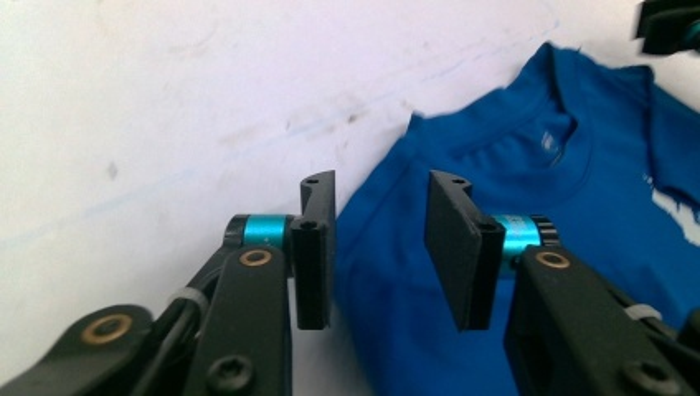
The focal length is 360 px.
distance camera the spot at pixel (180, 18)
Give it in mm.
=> 167 mm.
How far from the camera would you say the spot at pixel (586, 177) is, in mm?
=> 180 mm.
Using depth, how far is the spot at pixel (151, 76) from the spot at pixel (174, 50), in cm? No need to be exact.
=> 2 cm.
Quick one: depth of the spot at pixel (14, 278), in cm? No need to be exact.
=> 10 cm.
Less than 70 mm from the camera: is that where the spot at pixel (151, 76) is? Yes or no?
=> No.
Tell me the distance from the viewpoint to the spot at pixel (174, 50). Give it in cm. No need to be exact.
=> 16 cm.
